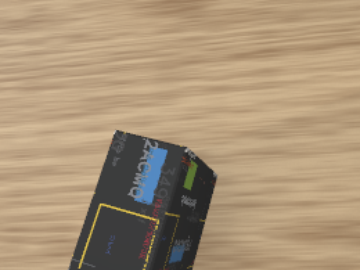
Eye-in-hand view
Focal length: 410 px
**Question:** Between the box at x=141, y=236 and point x=125, y=70, which is at greater depth?
**Answer:** point x=125, y=70

**Question:** How far does the camera sit from point x=180, y=3? Give it in centimetres. Just the number.
**Answer:** 24.4

**Question:** Depth estimate for point x=274, y=25, please. Give it in centimetres. Just the number.
**Answer:** 22.6

**Question:** please estimate depth for point x=65, y=77
Give it in centimetres. Just the number.
**Answer:** 25.1

**Question:** How much depth separates point x=308, y=248 from point x=231, y=51? Give it in centimetres. Just the number.
**Answer:** 3.4

**Question:** How far into the scene is point x=211, y=240, counting from the camera? Give it in centimetres. Just the number.
**Answer:** 20.7

